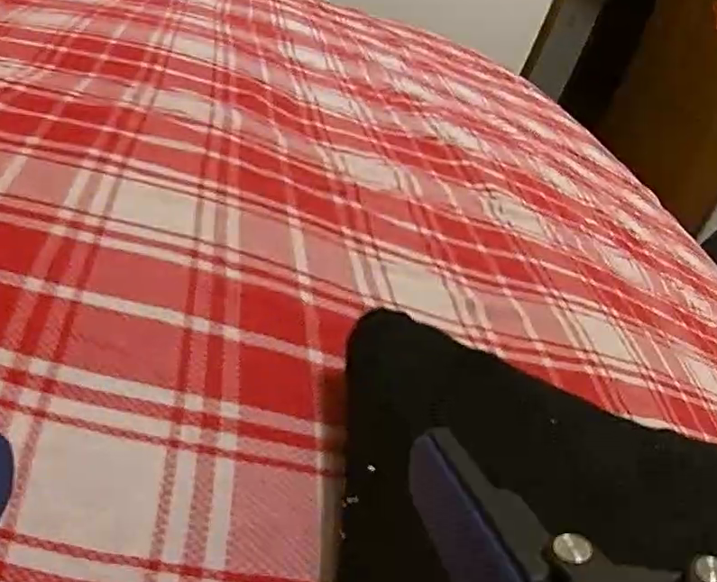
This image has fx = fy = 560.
Tell me how far into the scene the point at (418, 24) sits, measured from the camera. Answer in a sentence. Answer: Judging by eye, the point at (418, 24) is 89 in from the camera.
closer to camera: the point at (455, 95) or the point at (509, 2)? Answer in a sentence. Answer: In the depth comparison of the point at (455, 95) and the point at (509, 2), the closer one is the point at (455, 95).
Is the point at (234, 468) nearer to the point the photo was taken from than the point at (397, 334)? Answer: Yep.
Camera distance of the point at (328, 520)? Answer in a sentence. Answer: From the viewpoint of this photo, the point at (328, 520) is 8 in away.
Tell me how far into the scene the point at (46, 122) sits, measured from the camera. Answer in a sentence. Answer: Along the camera's viewing axis, the point at (46, 122) is 12 in out.
